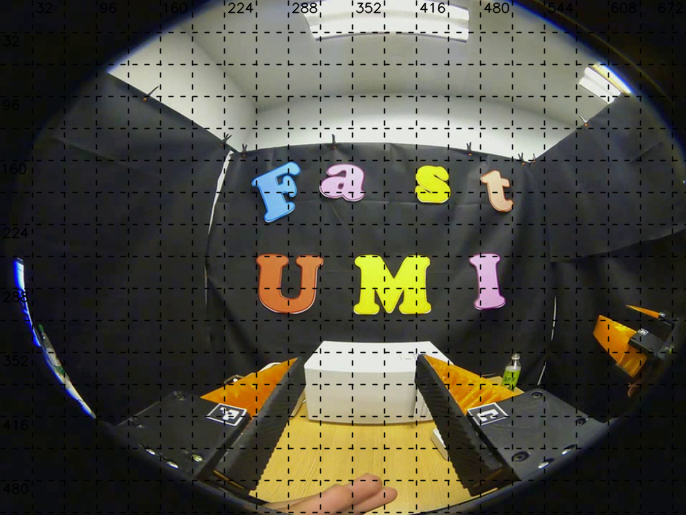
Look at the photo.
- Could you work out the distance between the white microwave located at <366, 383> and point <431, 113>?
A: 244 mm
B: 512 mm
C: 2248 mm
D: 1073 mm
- C: 2248 mm
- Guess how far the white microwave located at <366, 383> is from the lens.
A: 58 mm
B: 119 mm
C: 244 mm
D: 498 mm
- D: 498 mm
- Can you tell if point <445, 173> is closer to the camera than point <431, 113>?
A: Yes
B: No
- A: Yes
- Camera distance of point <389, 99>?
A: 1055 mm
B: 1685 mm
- B: 1685 mm
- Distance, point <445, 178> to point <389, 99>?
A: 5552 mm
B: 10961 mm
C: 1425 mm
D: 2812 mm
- C: 1425 mm
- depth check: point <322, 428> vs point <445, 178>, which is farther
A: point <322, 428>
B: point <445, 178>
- B: point <445, 178>
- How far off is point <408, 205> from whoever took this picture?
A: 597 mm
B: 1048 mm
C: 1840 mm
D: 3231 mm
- B: 1048 mm
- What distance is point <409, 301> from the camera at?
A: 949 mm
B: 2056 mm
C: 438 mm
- A: 949 mm
